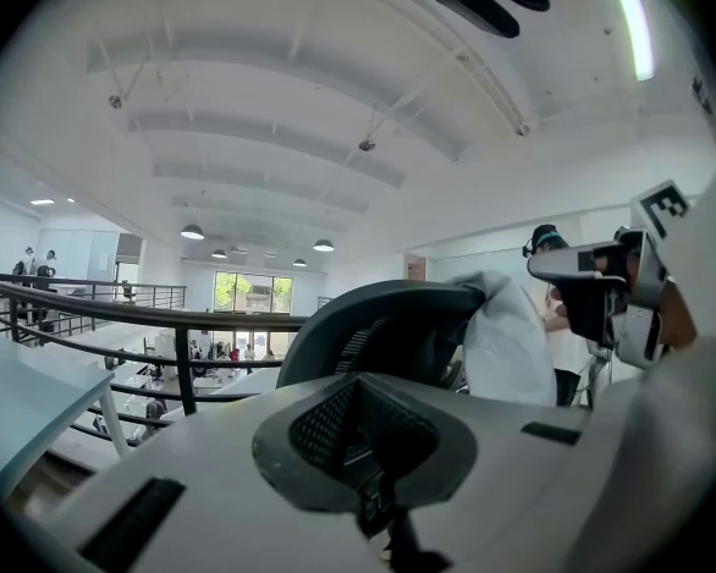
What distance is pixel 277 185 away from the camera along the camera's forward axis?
149.40 inches

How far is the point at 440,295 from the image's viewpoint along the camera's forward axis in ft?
0.46

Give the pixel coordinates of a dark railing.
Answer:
(113, 313)

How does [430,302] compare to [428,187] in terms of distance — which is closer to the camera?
[430,302]

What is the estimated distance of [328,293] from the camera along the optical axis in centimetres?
682.8

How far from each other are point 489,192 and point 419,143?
1428mm

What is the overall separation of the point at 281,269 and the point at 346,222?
301.2cm

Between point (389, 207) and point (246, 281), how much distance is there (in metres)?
5.49

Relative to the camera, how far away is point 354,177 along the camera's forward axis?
370.9cm

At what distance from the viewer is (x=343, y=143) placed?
2.80 meters

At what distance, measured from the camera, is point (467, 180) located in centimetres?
259.7

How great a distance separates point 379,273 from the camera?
5.33m

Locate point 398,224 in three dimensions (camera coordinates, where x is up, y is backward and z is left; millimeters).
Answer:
(1465, -4135, -964)

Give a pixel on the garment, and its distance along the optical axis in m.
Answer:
(506,347), 0.127 m

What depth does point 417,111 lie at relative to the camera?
6.141ft

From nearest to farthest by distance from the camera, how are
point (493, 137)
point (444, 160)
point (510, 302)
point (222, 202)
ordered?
point (510, 302), point (493, 137), point (444, 160), point (222, 202)

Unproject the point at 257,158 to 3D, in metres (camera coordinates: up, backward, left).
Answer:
(2.587, -2.979, 2.050)

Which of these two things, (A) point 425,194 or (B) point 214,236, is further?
(B) point 214,236

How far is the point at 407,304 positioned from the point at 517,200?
10.125ft
